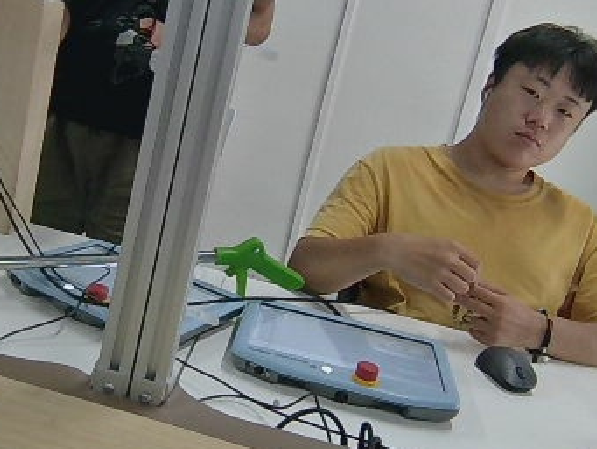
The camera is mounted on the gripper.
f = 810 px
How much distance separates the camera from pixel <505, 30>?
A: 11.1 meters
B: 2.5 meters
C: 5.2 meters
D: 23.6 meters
B

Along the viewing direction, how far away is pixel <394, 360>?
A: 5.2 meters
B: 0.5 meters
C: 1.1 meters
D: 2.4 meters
C

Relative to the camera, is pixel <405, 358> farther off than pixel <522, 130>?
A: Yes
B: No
B

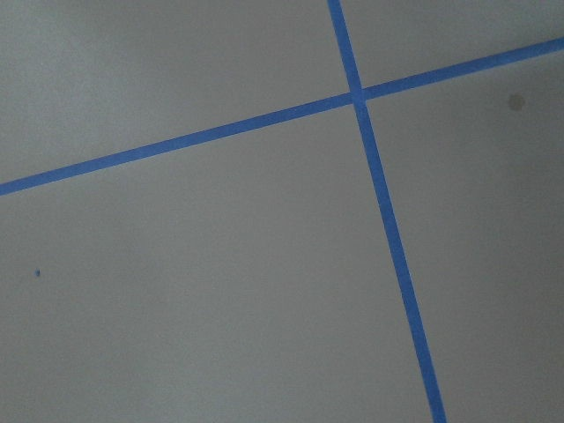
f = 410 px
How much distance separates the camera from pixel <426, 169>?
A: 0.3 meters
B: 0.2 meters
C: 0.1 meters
A

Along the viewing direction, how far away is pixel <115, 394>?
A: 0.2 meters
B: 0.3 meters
B

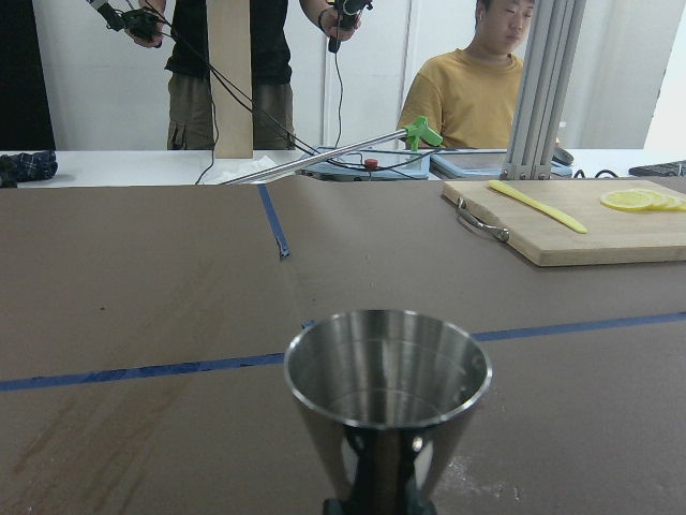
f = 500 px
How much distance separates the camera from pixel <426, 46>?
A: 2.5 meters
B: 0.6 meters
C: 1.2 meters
A

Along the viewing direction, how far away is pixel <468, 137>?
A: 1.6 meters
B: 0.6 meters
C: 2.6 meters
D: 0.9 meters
A

